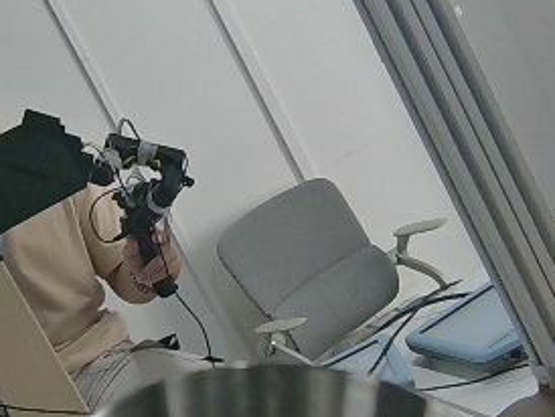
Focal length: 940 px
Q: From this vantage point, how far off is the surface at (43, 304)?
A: About 1.70 m.
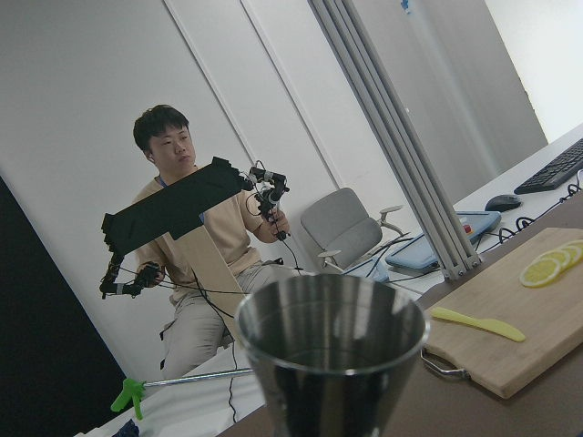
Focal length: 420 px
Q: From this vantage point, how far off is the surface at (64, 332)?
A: About 2.24 m.
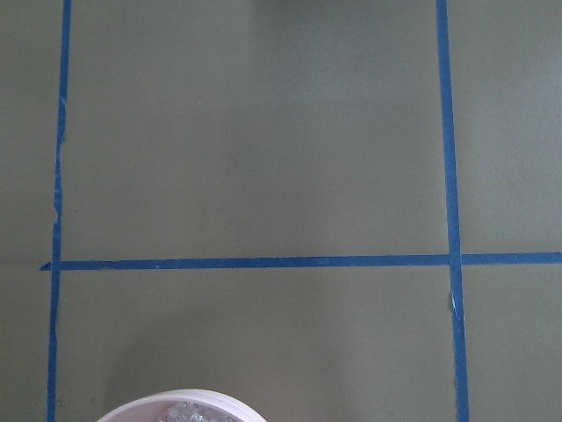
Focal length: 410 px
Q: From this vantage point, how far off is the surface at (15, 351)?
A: About 0.43 m.
